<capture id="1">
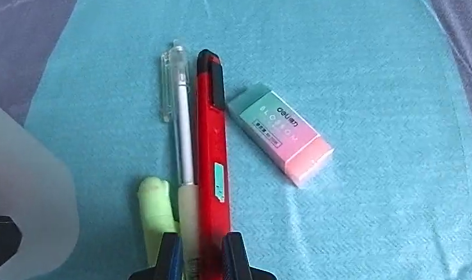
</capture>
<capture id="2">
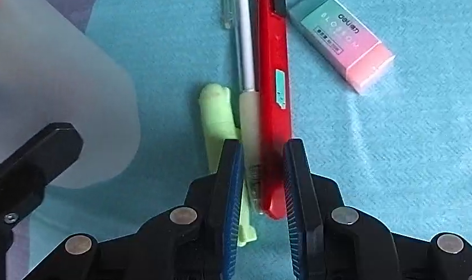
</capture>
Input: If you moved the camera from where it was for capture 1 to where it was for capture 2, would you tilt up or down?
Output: down
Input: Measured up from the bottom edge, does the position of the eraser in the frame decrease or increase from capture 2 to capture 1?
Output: decrease
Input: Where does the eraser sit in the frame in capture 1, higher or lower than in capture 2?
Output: lower
